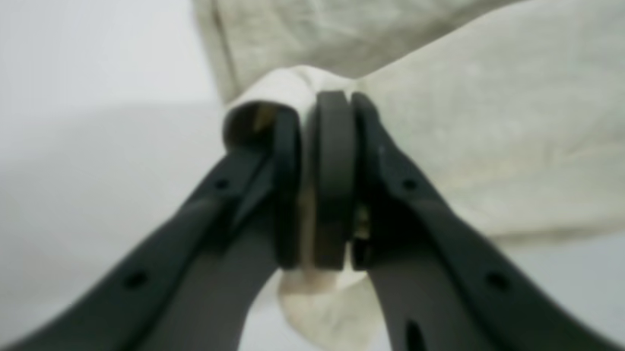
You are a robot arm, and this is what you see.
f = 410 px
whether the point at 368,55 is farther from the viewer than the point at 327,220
Yep.
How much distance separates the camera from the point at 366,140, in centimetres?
10.0 cm.
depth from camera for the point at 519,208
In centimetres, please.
16.2 cm.
